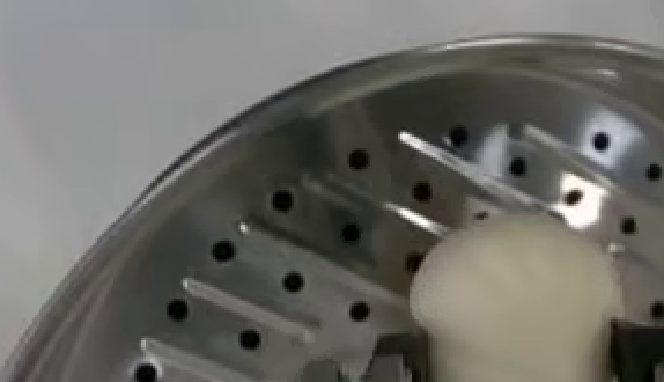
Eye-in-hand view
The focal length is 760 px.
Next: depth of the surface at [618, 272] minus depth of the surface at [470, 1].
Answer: Around -13.4 centimetres, I think.
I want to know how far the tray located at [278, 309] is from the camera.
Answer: Roughly 26.2 centimetres.
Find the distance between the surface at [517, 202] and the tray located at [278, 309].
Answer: About 8.9 centimetres.
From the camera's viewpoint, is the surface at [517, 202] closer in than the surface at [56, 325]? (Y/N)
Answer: N.
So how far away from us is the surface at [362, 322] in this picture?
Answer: The depth is 26.5 centimetres.
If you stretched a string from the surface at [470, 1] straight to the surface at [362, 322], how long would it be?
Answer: About 21.5 centimetres.
